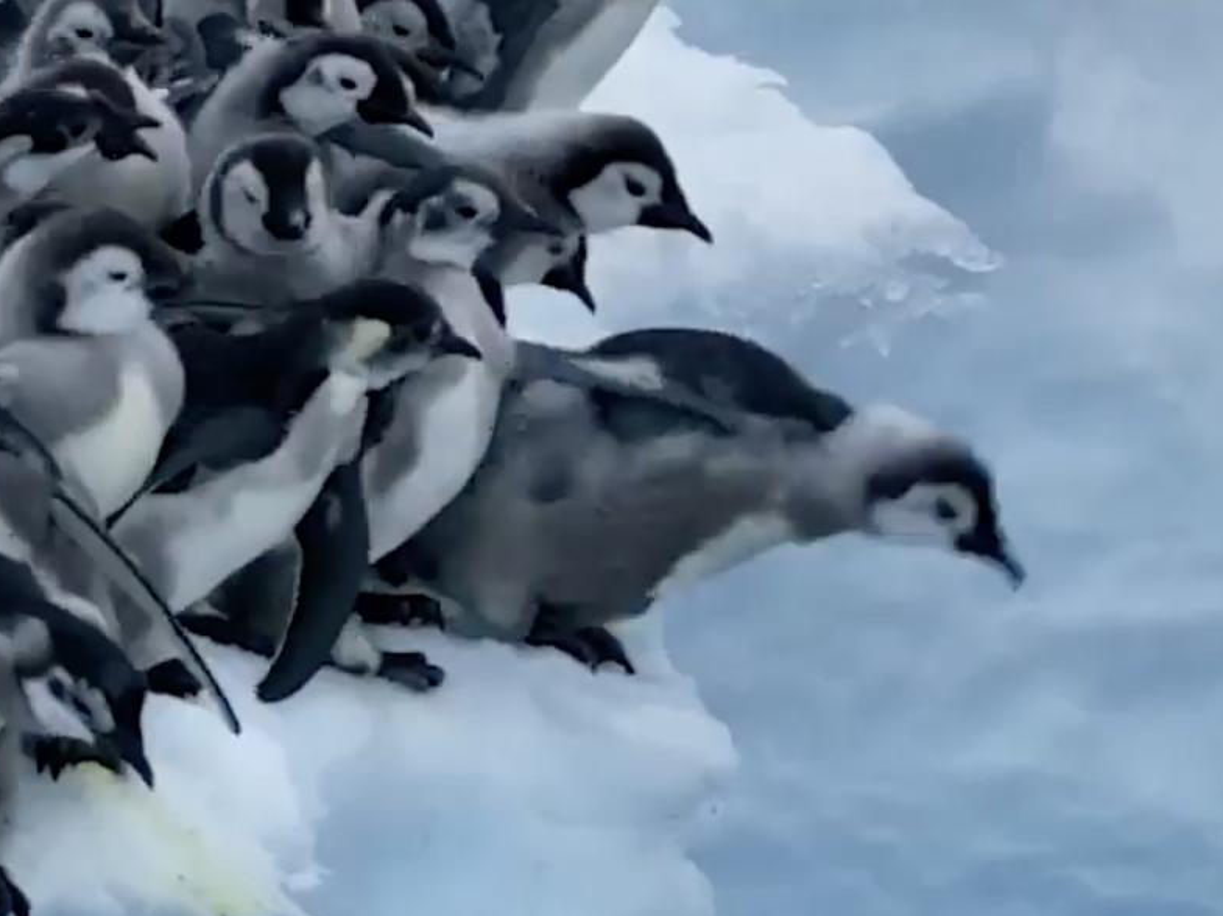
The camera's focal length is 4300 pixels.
> distance from camera to pixel (134, 134)? Reply in plain English.
The depth of pixel (134, 134) is 3.98 m.
> distance from camera to the penguin leaning over the ice edge? Reply in plain English.
The depth of the penguin leaning over the ice edge is 3.99 m.
> distance from camera to pixel (1127, 750)? Reply in plain English.
The depth of pixel (1127, 750) is 3.87 m.
> distance from camera to pixel (764, 209)? Reply in plain English.
The depth of pixel (764, 209) is 4.32 m.
> distance from camera to pixel (552, 84)? Reply in plain English.
The depth of pixel (552, 84) is 4.68 m.
